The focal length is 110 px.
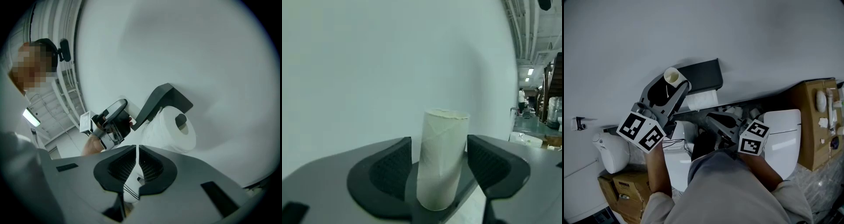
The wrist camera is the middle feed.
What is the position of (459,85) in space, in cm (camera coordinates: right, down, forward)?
(9.3, -6.4, 24.9)

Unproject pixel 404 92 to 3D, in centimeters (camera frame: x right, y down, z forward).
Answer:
(-2.5, -2.8, 15.3)

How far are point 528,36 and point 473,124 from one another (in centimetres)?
259.7

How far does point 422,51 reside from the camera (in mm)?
158

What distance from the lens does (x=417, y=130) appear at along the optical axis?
180 mm

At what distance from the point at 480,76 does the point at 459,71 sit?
0.500 ft

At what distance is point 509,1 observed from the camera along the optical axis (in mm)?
608

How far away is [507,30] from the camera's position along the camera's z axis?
895 mm

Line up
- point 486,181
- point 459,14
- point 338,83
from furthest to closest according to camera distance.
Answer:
point 459,14
point 338,83
point 486,181

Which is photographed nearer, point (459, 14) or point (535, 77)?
point (459, 14)

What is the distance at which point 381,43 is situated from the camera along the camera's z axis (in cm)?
11.2

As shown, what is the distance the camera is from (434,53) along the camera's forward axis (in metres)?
0.177

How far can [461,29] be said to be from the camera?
22.1 cm

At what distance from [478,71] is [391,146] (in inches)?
14.13

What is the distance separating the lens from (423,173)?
10.3cm

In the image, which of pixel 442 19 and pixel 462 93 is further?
pixel 462 93

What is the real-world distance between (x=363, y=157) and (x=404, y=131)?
10.6cm

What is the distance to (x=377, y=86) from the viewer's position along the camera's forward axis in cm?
12.5

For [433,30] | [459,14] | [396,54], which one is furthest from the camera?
[459,14]

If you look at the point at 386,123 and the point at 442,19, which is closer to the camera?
the point at 386,123

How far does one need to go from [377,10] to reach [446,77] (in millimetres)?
170

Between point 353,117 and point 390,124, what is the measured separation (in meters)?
0.048

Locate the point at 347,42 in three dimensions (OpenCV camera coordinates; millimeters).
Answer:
(-82, -68, 89)
